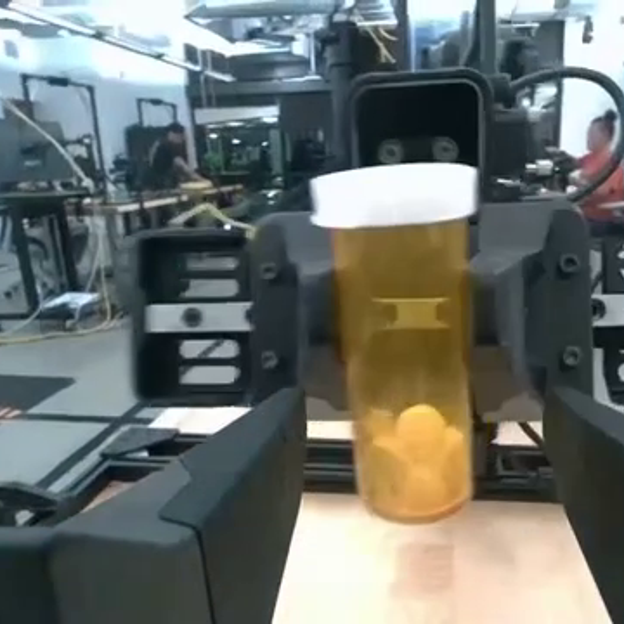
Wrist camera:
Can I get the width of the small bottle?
0.9 inches

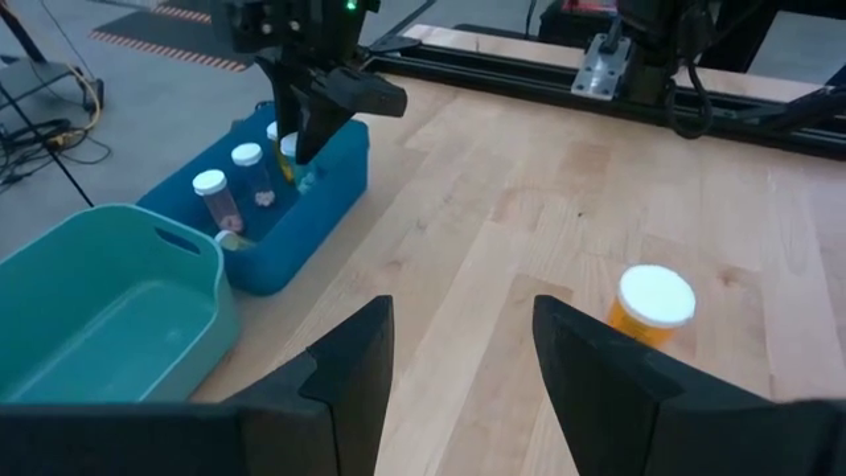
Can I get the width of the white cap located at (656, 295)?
1.8 inches

